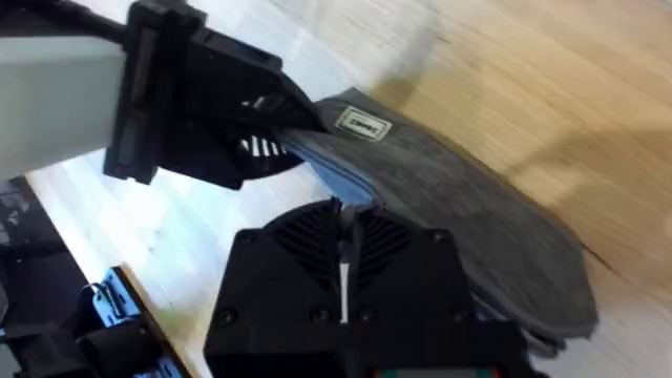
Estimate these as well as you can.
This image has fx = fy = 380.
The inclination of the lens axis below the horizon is 61°.
